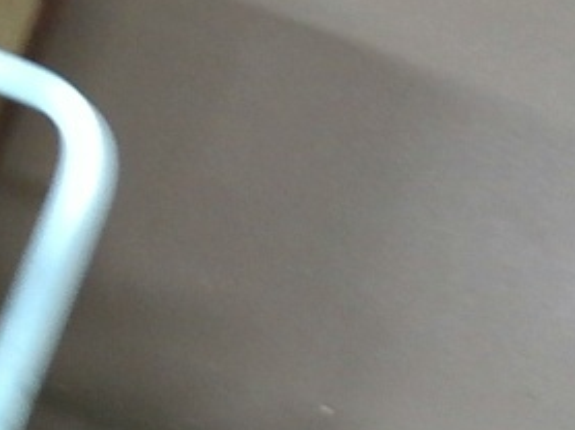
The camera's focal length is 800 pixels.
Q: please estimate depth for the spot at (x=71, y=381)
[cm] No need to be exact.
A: 30 cm
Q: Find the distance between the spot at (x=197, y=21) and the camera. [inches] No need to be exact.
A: 12 in
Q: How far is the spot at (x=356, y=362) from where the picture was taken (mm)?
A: 291 mm
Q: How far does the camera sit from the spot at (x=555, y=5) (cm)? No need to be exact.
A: 30 cm
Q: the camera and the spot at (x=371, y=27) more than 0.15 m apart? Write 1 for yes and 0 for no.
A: 1
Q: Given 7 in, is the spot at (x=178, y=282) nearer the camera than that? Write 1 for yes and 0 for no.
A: 0
